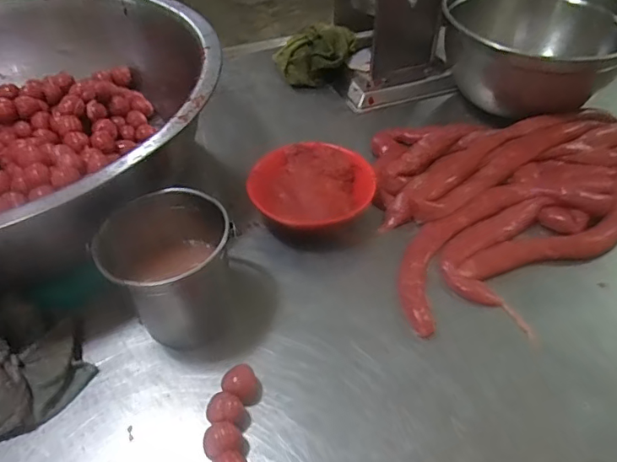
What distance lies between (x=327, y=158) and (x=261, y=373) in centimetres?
31.8

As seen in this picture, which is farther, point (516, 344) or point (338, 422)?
point (516, 344)

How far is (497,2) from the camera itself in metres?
0.85

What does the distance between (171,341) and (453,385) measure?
0.31 m

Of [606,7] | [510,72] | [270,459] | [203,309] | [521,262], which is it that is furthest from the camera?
[606,7]

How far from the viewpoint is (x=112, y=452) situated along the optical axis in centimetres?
49.0

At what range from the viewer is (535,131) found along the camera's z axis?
2.474 ft

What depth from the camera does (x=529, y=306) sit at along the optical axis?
0.58 metres

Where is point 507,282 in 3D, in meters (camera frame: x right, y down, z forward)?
(0.239, 0.062, 0.598)

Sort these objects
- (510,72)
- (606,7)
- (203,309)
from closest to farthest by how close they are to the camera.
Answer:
(203,309), (510,72), (606,7)

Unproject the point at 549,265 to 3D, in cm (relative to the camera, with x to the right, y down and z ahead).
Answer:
(29.7, 4.2, 61.5)

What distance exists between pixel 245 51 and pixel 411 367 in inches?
30.54

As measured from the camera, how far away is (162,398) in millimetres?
527

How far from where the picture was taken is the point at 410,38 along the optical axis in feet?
2.99

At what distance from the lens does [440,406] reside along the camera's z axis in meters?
0.50

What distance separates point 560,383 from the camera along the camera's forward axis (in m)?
0.53

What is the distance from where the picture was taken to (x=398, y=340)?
0.56m

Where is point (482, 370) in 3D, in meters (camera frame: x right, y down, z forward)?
(0.185, 0.149, 0.531)

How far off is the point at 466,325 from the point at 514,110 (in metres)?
0.40

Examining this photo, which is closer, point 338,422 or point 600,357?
point 338,422

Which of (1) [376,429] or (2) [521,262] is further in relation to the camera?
(2) [521,262]

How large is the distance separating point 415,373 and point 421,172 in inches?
12.61

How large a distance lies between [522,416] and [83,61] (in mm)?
917
